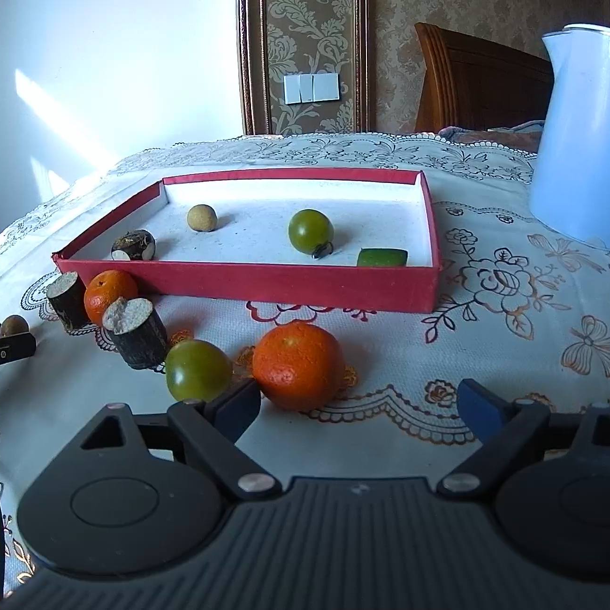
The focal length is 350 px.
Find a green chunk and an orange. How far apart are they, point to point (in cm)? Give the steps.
Green chunk: pixel (370, 257), depth ≈ 20.9 cm
Orange: pixel (297, 361), depth ≈ 14.8 cm
Offset across the image ≈ 6.1 cm
Depth offset = 20.9 - 14.8 = 6.1 cm
Total distance = √(offset across the image² + depth offset²) = √(6.1² + 6.1²) = 8.6 cm
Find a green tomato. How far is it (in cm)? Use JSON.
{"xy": [198, 371], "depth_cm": 14.7}
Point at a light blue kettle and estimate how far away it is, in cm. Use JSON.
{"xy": [597, 183], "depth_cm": 27.2}
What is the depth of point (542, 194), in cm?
33.3
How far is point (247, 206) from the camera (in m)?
0.35
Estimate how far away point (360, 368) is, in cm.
18.2
